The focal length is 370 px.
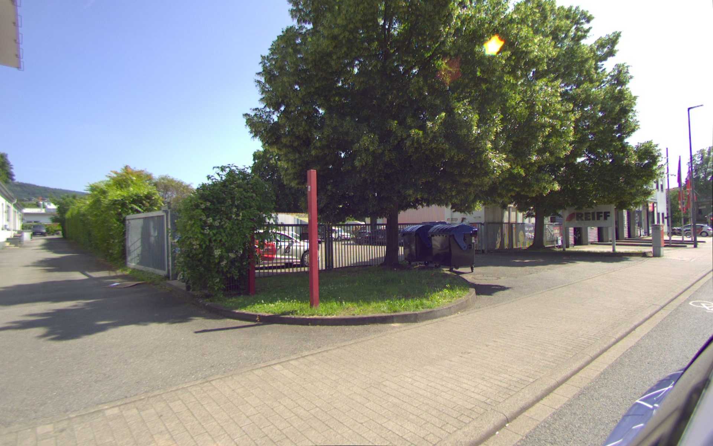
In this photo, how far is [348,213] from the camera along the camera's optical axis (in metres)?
9.91

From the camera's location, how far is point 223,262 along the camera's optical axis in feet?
22.1

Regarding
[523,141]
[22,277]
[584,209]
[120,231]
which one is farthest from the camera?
[584,209]

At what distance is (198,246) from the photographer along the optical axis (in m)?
6.40

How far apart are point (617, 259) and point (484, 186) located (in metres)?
9.78

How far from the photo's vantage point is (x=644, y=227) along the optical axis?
40.3 metres

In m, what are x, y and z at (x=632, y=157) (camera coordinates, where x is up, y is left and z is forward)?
(2.46, -11.73, 15.40)

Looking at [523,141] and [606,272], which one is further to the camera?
[606,272]

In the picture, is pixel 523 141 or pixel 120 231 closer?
pixel 523 141

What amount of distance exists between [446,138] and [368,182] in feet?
6.60

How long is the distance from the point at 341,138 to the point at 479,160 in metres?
3.12

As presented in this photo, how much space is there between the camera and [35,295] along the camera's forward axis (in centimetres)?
728

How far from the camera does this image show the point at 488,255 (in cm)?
1700

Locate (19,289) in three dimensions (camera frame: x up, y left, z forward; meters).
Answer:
(-1.47, 7.12, 7.90)

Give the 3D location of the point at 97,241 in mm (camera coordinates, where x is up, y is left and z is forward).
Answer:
(-806, 9620, 13944)

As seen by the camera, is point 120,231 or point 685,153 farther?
point 685,153

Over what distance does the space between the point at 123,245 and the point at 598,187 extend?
18943 mm

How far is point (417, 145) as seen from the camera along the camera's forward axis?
7.80 m

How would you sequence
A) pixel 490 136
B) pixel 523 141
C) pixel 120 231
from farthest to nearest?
pixel 120 231 → pixel 523 141 → pixel 490 136

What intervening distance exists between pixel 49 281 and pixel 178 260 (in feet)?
17.5

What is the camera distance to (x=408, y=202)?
37.3 feet

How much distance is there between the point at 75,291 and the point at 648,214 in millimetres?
53841

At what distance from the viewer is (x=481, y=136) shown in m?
7.03
